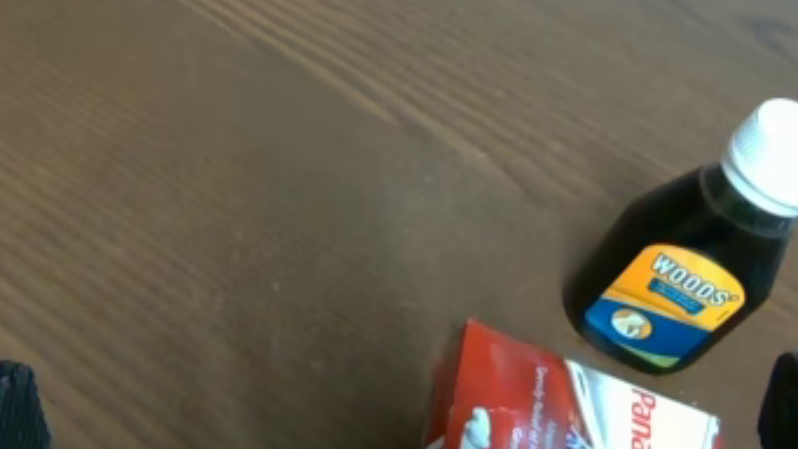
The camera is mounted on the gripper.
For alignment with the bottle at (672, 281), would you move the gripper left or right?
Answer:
right
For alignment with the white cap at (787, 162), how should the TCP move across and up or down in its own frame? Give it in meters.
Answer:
right 0.114 and down 0.030
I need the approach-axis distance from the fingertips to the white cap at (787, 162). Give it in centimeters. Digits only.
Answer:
11.7
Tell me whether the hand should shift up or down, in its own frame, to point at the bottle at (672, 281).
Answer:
down
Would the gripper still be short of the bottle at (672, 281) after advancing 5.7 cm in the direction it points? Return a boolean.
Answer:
true
